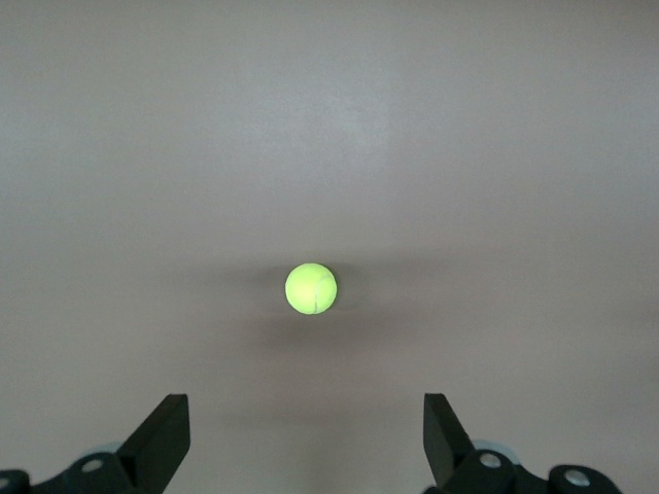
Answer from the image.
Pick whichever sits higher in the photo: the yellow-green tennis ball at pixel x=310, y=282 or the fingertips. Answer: The yellow-green tennis ball at pixel x=310, y=282
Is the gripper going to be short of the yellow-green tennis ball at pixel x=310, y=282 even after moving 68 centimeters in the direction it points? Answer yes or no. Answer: No
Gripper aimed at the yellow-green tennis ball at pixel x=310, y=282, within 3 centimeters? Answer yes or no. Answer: Yes
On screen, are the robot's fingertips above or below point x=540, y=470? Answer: Above
